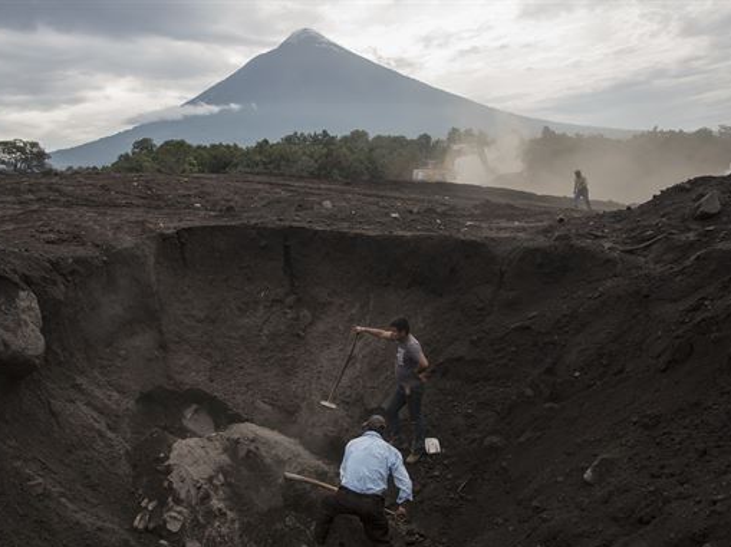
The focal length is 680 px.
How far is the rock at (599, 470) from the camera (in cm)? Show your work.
Endpoints: (612, 454), (586, 483)
Physical size ≈ 38.7 cm
Apparent size = √((612 - 586)² + (483 - 454)²) = 39 px
Distance from the camera = focal length × physical size / apparent size = 680 × 38.7 / 39 = 674.8 cm
